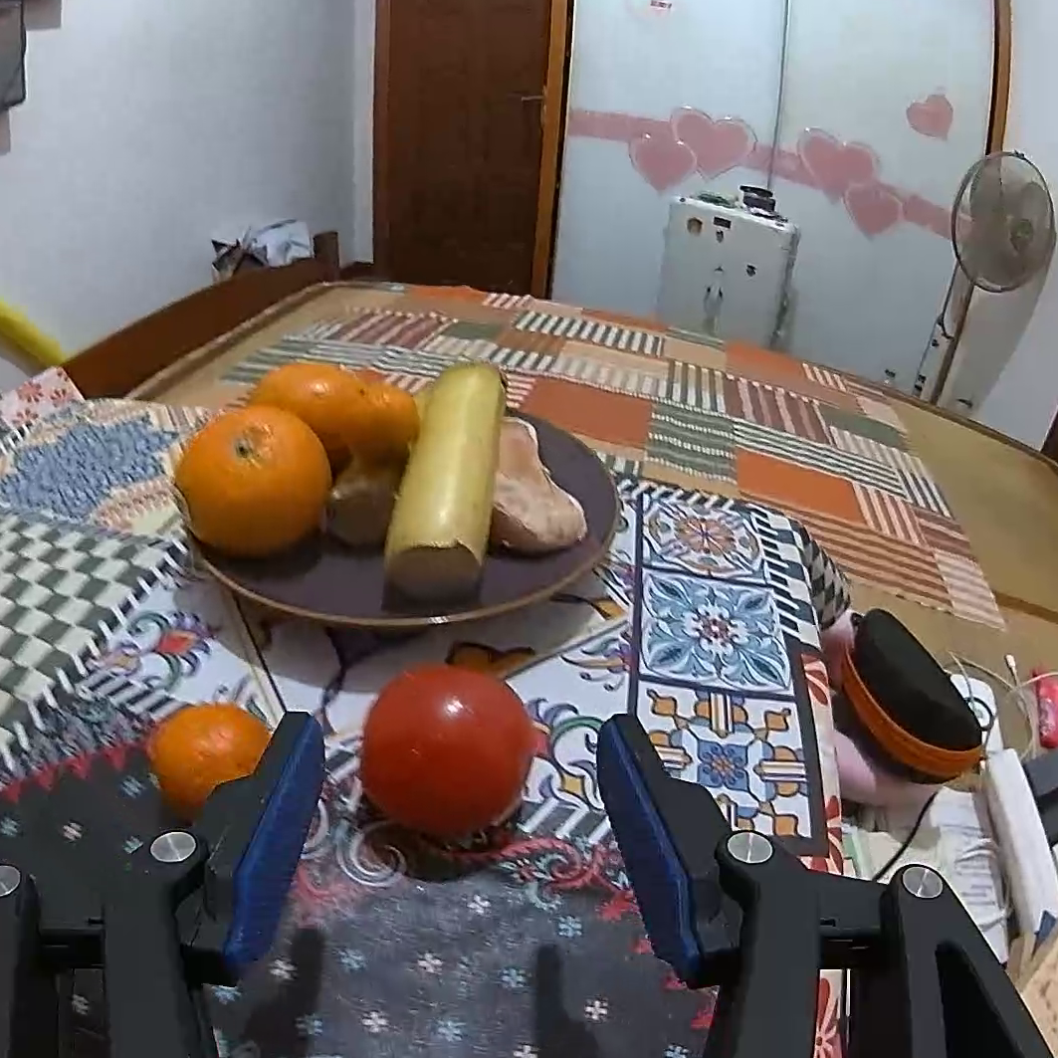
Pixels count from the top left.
Operator: A guess about which side of the small orange at x=200, y=747 the big red tomato at x=449, y=739 is on turned out correct. Which side was guessed, left or right?
Robot: right
Operator: If the arm swaps the places of the small orange at x=200, y=747 and the big red tomato at x=449, y=739, which way does the small orange at x=200, y=747 travel in the image, right or left?
Robot: right
